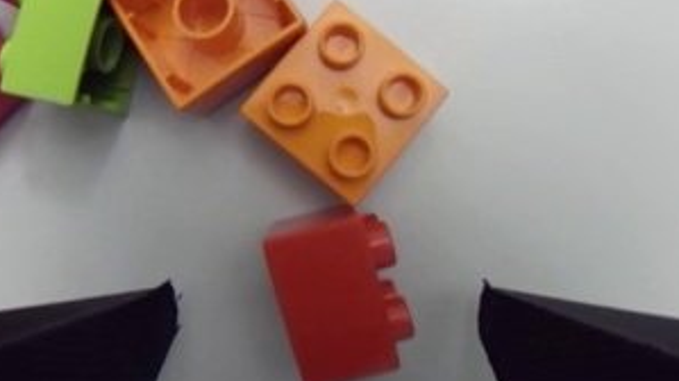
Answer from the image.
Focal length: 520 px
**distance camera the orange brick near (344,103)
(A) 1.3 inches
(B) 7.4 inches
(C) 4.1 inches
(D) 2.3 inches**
C

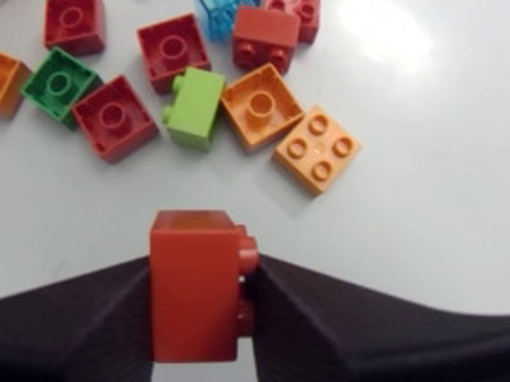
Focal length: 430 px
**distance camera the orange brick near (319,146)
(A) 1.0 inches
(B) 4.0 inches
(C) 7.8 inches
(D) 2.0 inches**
C

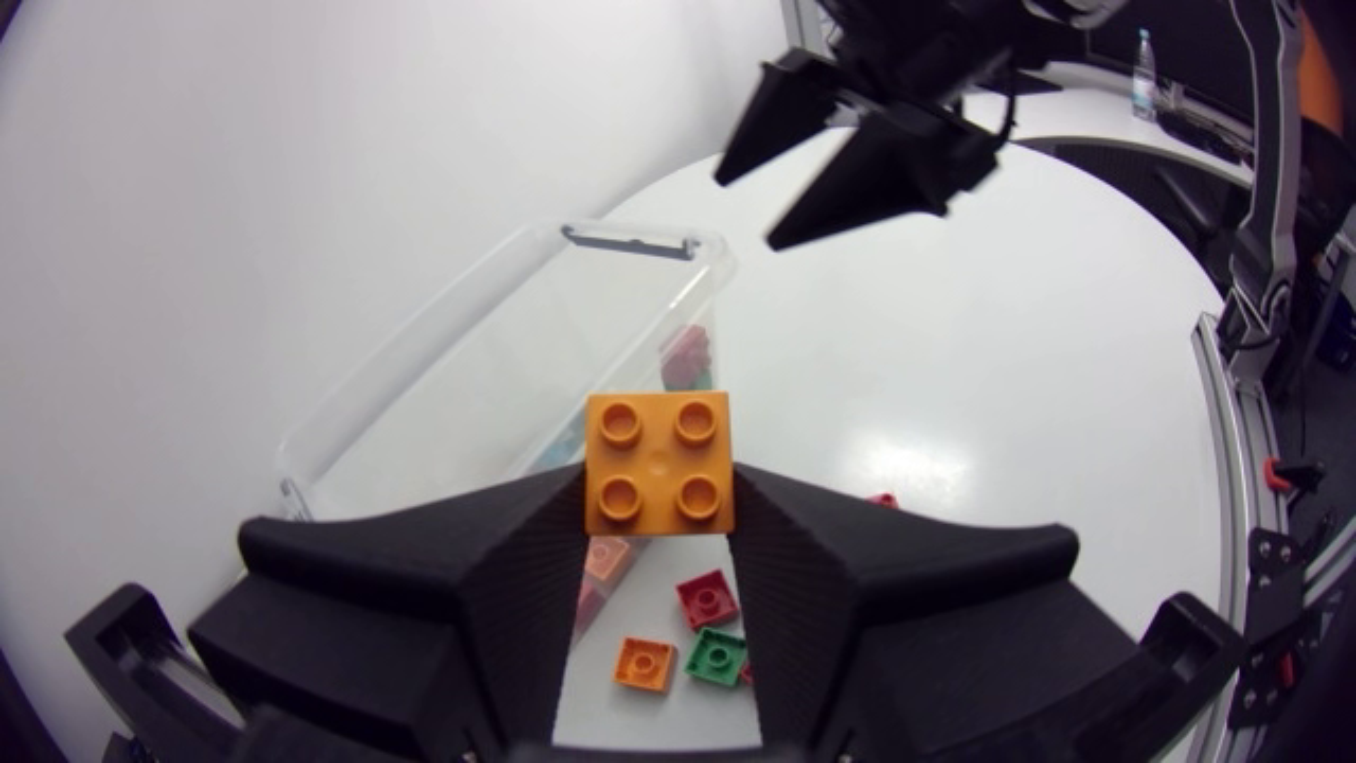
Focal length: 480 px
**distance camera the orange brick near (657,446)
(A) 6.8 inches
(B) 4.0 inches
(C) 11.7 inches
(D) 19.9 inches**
B

